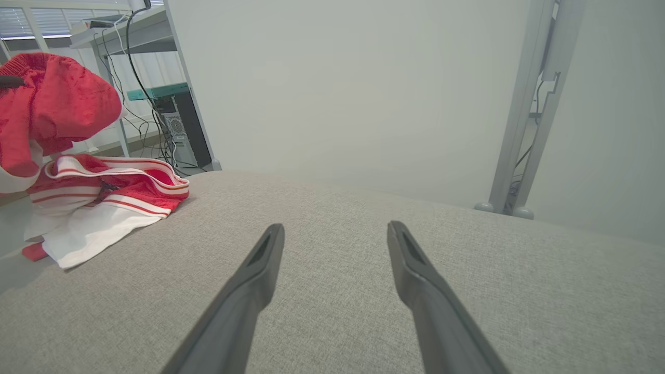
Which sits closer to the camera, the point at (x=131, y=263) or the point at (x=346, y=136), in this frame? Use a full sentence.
From the camera's viewpoint, the closer of the point at (x=131, y=263) and the point at (x=346, y=136) is the point at (x=131, y=263).
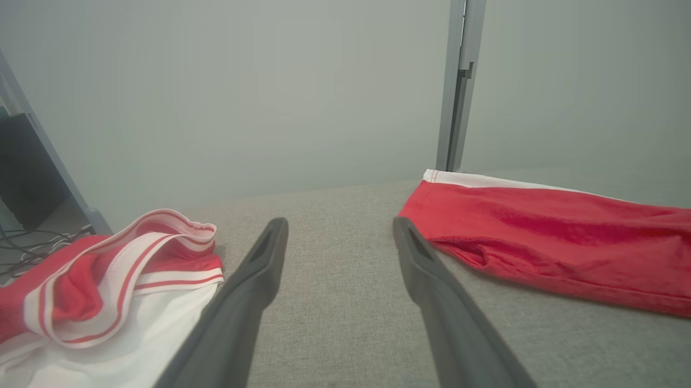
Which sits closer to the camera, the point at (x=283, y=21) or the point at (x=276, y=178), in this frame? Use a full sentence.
From the camera's viewpoint, the closer of the point at (x=283, y=21) and the point at (x=276, y=178) is the point at (x=283, y=21).
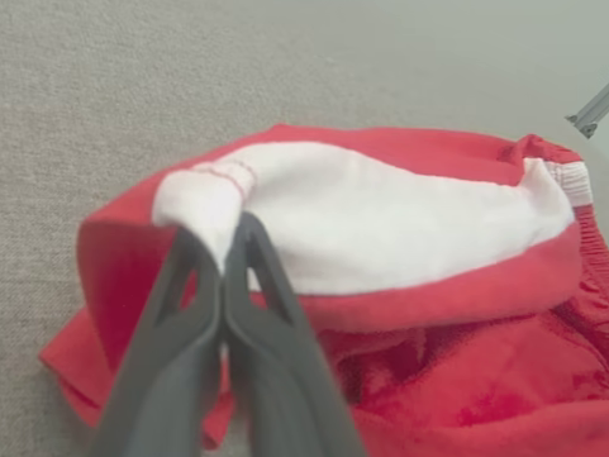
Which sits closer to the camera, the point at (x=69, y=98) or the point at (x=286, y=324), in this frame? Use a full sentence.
From the camera's viewpoint, the closer of the point at (x=69, y=98) and the point at (x=286, y=324) is the point at (x=286, y=324).
